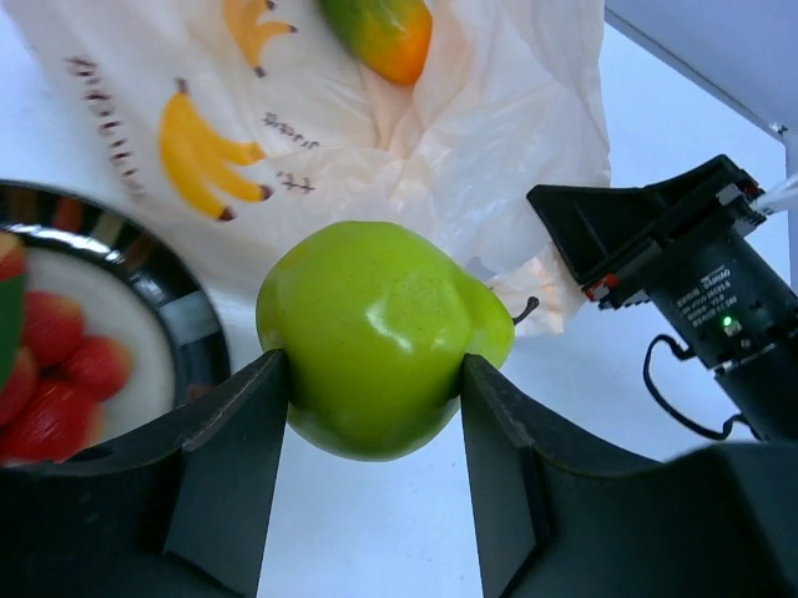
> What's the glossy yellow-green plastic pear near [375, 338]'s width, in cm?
approx. 7 cm
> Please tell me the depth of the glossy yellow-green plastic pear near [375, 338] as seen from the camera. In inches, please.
approx. 5 in
